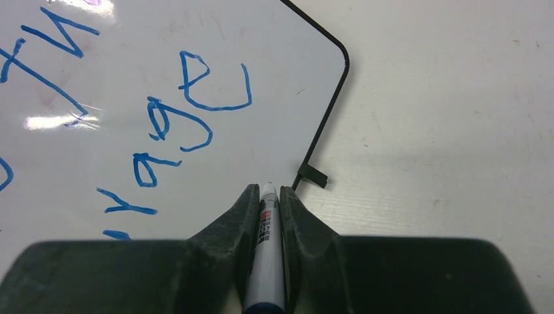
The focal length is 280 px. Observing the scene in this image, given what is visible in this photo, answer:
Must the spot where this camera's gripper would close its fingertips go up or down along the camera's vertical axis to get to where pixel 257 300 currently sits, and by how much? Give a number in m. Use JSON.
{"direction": "down", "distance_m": 0.017}

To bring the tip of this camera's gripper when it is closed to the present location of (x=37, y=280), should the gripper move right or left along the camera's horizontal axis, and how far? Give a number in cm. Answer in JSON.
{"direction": "left", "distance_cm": 2.2}

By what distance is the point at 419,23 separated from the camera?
0.318 metres

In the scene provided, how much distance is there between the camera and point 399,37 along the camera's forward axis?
1.061 ft

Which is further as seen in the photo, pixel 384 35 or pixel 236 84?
pixel 384 35

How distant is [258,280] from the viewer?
75mm

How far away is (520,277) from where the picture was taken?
0.740 feet

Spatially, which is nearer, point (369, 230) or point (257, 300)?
point (257, 300)

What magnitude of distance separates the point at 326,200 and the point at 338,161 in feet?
0.145

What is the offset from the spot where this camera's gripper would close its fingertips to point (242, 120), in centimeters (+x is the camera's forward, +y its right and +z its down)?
(11.9, -2.8, -5.3)

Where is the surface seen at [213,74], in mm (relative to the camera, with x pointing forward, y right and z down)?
(249, -54, -72)

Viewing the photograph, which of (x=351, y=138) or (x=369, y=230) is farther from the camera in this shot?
(x=351, y=138)

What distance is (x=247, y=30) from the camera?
256 mm

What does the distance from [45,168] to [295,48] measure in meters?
0.235

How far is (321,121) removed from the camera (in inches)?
12.29

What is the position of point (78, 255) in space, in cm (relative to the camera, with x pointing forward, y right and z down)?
(3.2, -2.2, 1.1)

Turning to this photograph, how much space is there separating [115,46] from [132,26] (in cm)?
2.0

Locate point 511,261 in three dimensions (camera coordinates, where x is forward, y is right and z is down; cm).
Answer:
(23.0, 19.4, 8.7)

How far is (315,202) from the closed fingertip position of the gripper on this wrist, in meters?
0.169

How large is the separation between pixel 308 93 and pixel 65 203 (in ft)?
0.774

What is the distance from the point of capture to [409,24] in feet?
1.061

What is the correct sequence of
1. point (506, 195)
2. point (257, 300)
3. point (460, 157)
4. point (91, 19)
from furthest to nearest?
point (460, 157), point (506, 195), point (91, 19), point (257, 300)

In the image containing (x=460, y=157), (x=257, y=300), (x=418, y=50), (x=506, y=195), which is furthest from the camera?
(x=418, y=50)

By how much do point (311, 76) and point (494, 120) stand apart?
178 mm

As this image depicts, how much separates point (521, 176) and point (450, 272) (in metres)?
0.288

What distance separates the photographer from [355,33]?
348 mm

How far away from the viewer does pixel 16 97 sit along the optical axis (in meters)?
0.194
